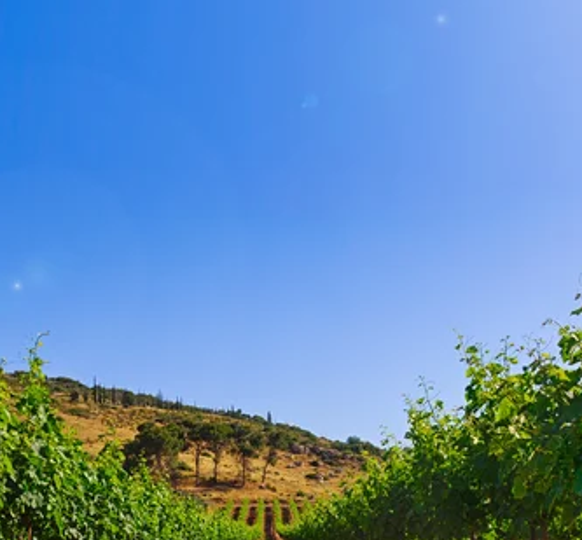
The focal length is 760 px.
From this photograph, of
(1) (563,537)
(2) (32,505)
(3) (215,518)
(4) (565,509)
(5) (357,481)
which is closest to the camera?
(4) (565,509)

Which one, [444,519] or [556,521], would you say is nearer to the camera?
[556,521]

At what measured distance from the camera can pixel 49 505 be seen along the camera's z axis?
11.4m

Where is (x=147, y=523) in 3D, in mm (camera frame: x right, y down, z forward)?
(-4038, 7122, 21260)

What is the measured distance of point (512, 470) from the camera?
10.4 m

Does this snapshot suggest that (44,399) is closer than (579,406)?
No

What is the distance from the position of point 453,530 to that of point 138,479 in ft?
39.0

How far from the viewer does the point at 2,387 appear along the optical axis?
9541mm

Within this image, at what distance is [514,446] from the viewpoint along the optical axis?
9.02 meters

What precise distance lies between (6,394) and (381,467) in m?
19.6

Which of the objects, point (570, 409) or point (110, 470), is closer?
point (570, 409)

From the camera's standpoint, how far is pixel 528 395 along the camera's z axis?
10.1 meters

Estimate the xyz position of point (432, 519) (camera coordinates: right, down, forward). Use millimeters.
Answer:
(2861, 5073, 15553)

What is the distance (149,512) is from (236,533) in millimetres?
35208

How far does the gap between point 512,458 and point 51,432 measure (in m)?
6.75

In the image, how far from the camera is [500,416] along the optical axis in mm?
9546

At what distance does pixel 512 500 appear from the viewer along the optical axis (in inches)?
473

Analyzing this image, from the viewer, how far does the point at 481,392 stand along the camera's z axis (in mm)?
12219

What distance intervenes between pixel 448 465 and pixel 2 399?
29.2 ft

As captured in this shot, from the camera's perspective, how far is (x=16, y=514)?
441 inches

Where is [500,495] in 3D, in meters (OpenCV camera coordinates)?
(3.32, 3.58, 12.21)

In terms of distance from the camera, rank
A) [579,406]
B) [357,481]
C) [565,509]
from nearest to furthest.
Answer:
[579,406]
[565,509]
[357,481]

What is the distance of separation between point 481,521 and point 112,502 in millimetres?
7707
